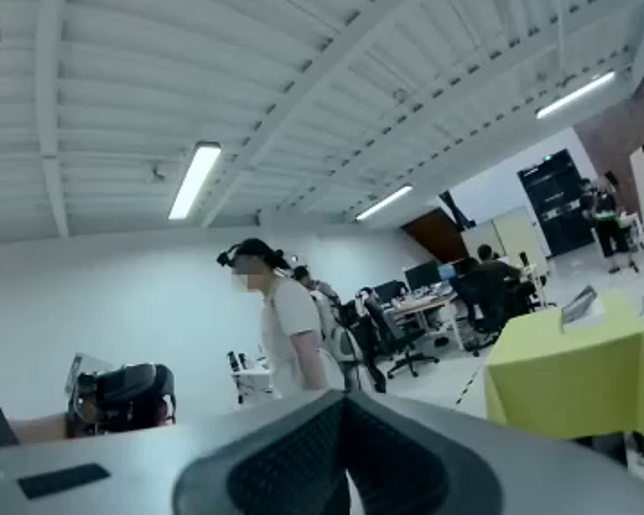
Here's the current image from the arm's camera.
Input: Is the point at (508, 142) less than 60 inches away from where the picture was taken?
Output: no
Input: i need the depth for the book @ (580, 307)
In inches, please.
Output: 31.8 inches
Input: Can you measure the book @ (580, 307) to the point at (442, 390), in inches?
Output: 76.4 inches
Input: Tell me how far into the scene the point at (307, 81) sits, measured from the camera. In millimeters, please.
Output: 1904 millimeters
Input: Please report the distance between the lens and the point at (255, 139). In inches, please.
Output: 97.3 inches
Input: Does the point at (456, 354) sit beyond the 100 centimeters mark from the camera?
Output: yes
